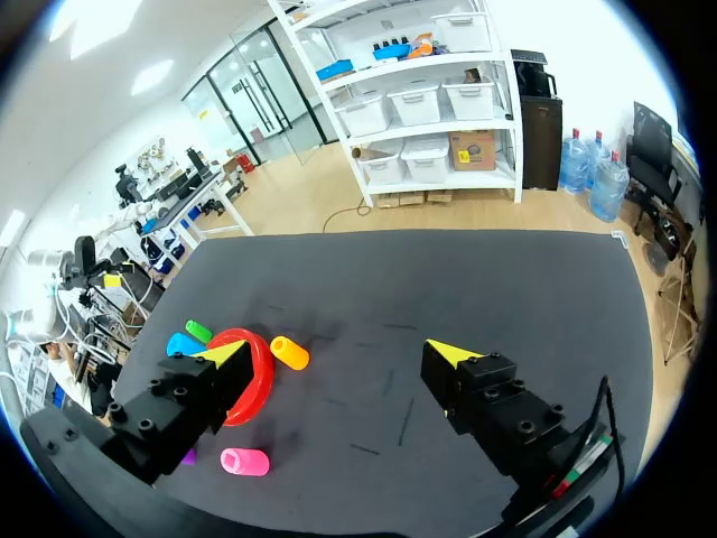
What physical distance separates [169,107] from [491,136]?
5.324 metres

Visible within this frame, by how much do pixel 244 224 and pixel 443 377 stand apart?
2.324m

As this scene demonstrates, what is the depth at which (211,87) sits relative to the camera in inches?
119.73

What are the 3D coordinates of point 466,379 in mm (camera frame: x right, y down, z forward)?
(41, 39, 65)

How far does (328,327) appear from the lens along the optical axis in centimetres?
33.4

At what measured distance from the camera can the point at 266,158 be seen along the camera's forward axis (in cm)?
408.3

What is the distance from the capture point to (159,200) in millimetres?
1451

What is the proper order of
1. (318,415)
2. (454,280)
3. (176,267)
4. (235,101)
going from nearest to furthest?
(318,415) < (454,280) < (176,267) < (235,101)

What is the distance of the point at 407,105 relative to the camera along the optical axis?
106.3cm

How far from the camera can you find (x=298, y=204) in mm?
2262

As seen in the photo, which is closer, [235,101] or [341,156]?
[341,156]

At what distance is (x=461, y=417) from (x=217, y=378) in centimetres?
8.9

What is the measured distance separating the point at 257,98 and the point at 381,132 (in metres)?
3.366

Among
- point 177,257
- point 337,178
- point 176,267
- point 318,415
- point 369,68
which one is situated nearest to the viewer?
point 318,415

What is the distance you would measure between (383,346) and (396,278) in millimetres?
109

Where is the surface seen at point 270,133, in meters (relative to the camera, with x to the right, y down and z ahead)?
(-1.345, -2.323, 3.712)

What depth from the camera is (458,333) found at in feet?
0.836

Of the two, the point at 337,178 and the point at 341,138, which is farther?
the point at 337,178

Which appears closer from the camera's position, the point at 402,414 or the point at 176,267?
the point at 402,414

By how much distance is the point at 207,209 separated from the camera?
354.1 centimetres

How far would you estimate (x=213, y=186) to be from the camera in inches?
63.88

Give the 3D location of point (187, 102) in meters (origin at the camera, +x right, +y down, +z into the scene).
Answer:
(-3.253, -3.303, 3.253)

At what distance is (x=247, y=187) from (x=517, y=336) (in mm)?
3861
